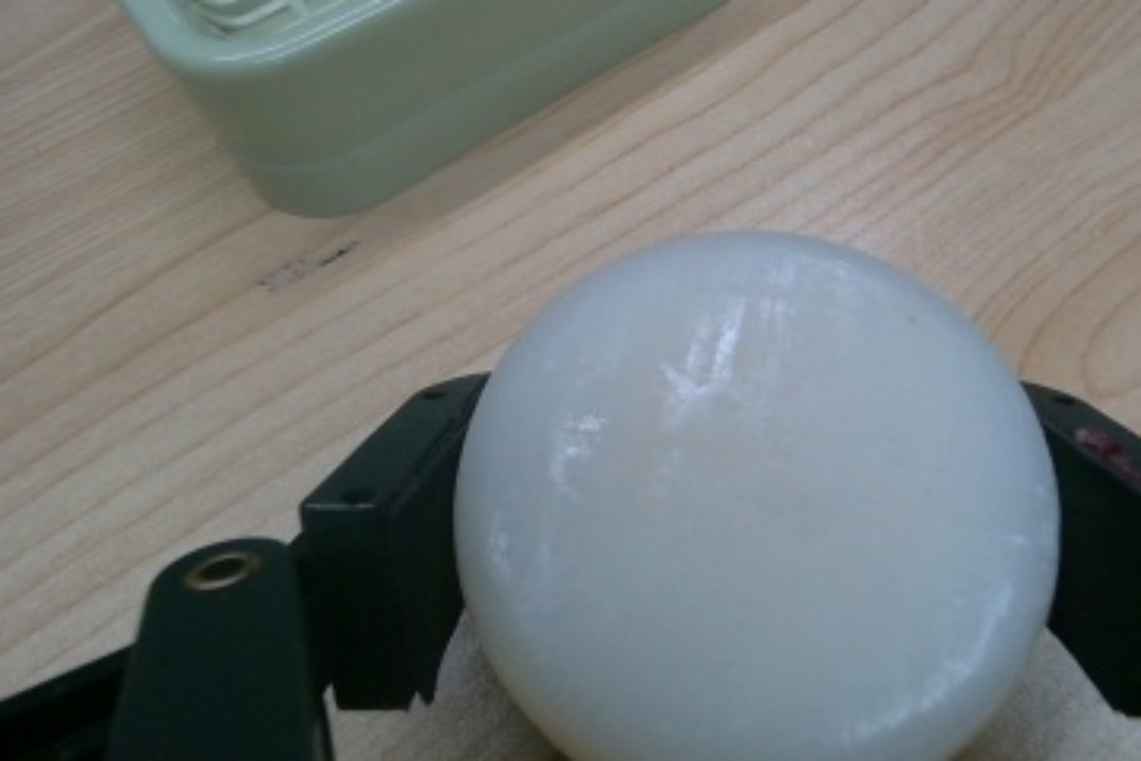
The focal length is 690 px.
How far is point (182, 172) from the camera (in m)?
0.141
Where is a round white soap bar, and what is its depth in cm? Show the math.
Location: (755, 518)
Edges: (457, 497), (1053, 497)
Size in the image = 1053 - 457 = 596 px
Actual size: about 6.3 cm
Depth = focal length * actual size / size in the image = 690 * 6.3 / 596 = 7.3 cm
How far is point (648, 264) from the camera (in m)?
0.082
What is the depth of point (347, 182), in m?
0.130
